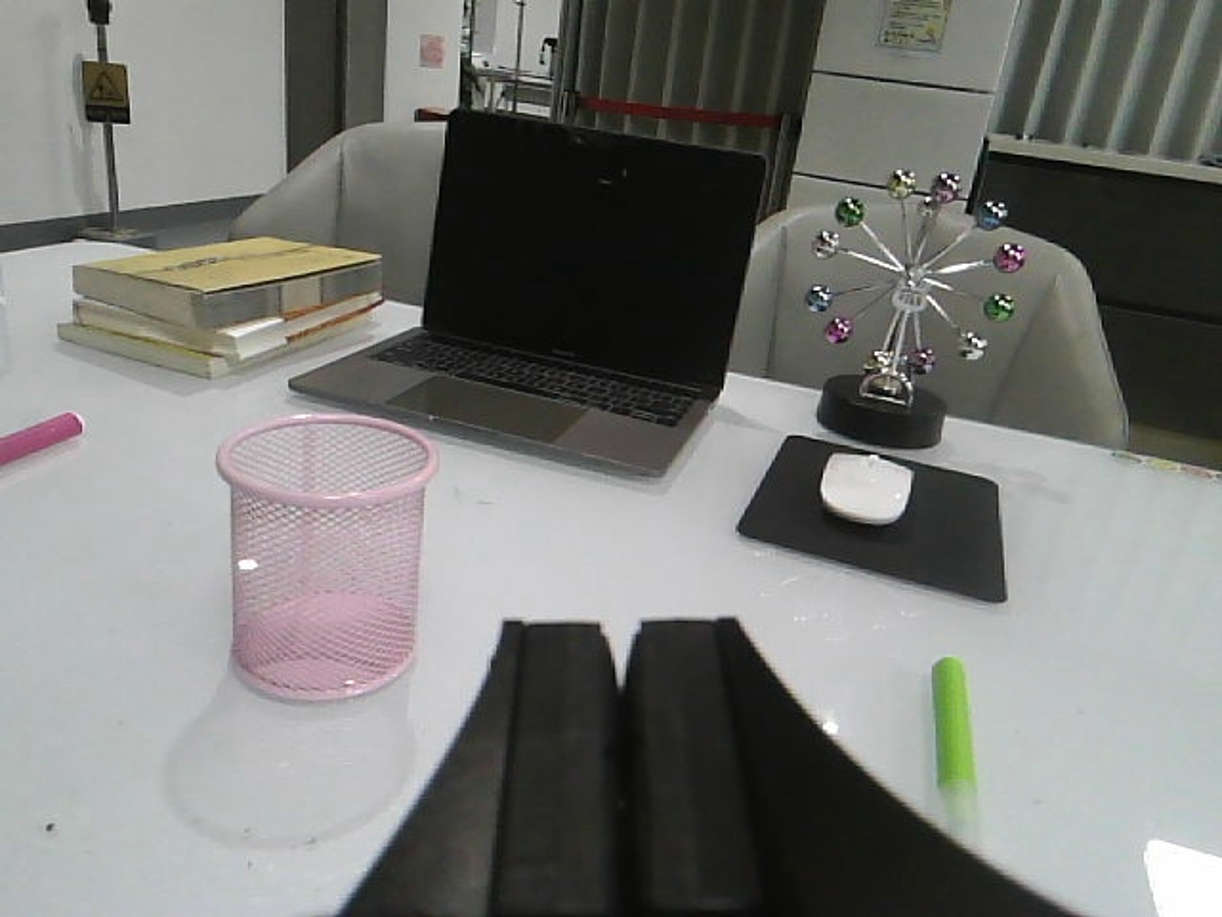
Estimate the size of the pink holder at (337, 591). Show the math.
Actual size: about 12.7 cm
Edges: (326, 415), (326, 698)
Apparent size = 698 - 415 = 283 px
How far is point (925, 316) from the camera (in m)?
1.03
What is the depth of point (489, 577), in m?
0.51
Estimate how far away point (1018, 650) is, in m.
0.51
